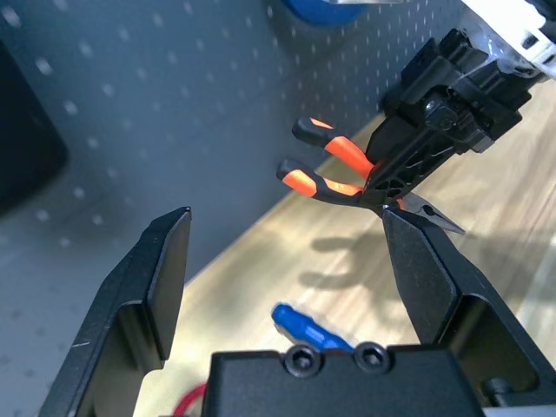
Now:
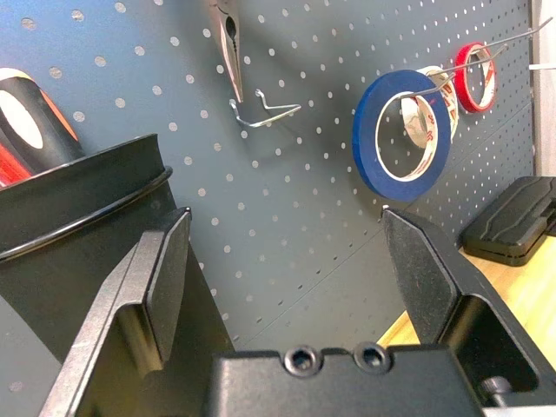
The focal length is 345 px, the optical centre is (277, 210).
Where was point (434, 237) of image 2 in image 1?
on the gripper
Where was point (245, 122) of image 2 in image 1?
out of view
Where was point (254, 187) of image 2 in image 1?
out of view
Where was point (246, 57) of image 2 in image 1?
out of view
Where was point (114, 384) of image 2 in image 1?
on the gripper
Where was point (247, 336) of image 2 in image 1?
[133, 166]
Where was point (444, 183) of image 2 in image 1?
[377, 25]
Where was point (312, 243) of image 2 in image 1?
[213, 65]
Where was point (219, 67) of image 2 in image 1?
out of view
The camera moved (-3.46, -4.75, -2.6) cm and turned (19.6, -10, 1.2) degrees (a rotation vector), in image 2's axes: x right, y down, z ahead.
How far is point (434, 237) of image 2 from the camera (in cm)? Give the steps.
Same point in image 1: it moves with the camera, so can't triangulate
Depth ≈ 10.0 cm
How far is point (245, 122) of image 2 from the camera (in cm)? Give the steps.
Same point in image 1: out of view, so can't triangulate
Depth ≈ 26.0 cm
